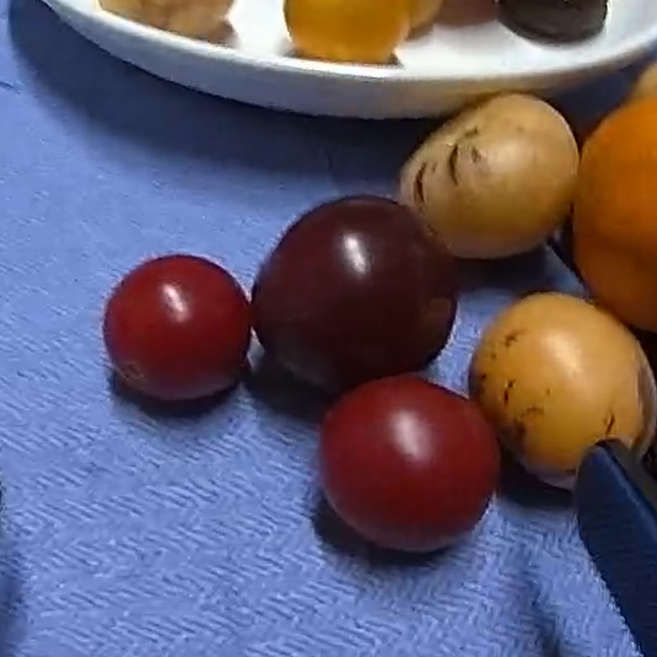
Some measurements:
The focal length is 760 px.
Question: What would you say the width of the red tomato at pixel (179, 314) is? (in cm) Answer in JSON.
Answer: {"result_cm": 2.9}

